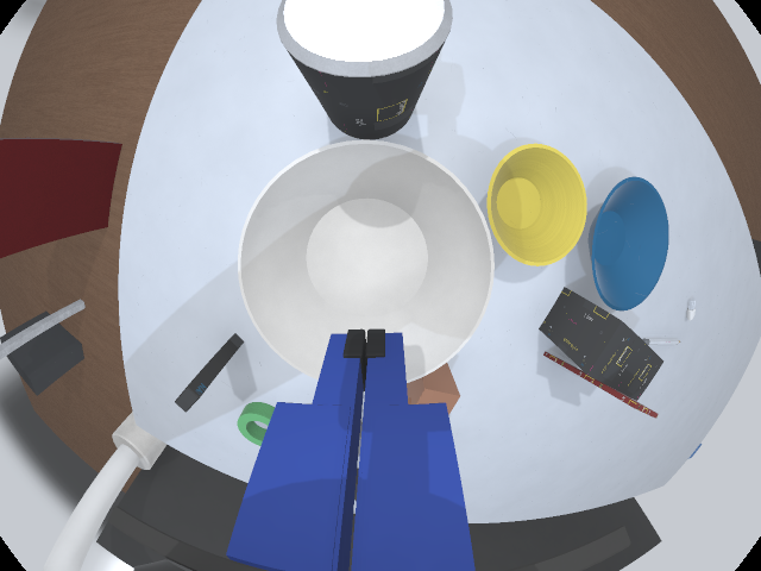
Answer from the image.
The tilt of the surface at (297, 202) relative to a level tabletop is 57 deg.
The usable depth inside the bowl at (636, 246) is 1.5 in.
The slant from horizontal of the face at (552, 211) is 60 deg.
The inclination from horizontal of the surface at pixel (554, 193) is 60 deg.
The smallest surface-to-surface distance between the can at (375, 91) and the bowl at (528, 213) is 2.5 in.
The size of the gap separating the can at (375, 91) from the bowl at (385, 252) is 0.4 in.
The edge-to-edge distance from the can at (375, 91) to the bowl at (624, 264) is 6.1 in.
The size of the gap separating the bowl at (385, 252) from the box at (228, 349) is 2.4 in.
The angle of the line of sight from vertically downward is 18 deg.
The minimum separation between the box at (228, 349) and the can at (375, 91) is 7.6 in.
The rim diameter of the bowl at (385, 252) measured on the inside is 6.0 in.
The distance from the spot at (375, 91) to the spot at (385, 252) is 5.0 in.
